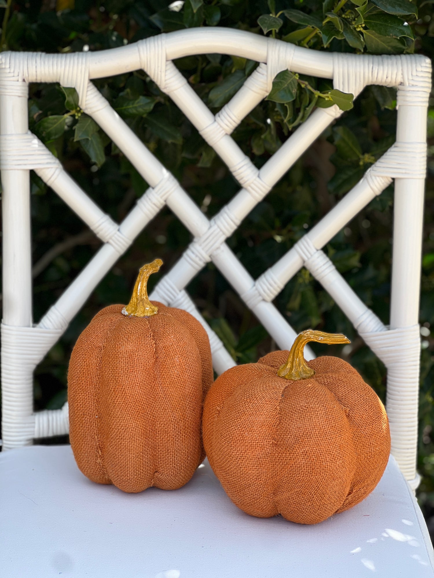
Between the dark green leaf seen at (387, 25) and the orange burlap pumpkin seen at (139, 393), the one that would be longer end to end is the orange burlap pumpkin.
The dark green leaf seen at (387, 25) is at a depth of 1017 mm.
The orange burlap pumpkin seen at (139, 393) is approximately 136 mm in width.
The pumpkin stem seen at (298, 357) and the orange burlap pumpkin seen at (139, 393) are 162 mm apart.
